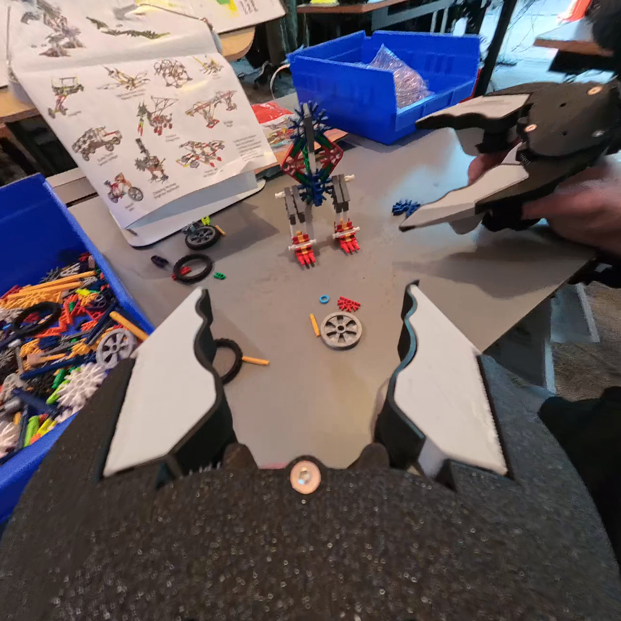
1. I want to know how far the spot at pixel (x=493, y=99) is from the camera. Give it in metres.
Roughly 0.245 metres.
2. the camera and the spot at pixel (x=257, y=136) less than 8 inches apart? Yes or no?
No.
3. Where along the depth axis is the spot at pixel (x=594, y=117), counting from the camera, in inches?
Roughly 7.6 inches.
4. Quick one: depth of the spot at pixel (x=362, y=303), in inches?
Roughly 10.4 inches.
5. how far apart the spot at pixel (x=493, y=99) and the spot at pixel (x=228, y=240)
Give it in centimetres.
Roughly 31.9 centimetres.
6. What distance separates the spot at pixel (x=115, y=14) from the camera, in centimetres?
Roughly 27.4 centimetres.
